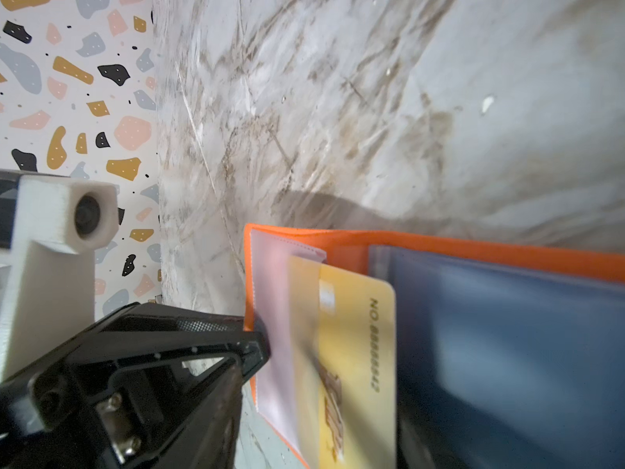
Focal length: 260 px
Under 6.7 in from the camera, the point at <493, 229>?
yes

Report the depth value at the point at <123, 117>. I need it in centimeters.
approx. 47.4 cm

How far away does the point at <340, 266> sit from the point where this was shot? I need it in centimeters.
approx. 9.2 cm

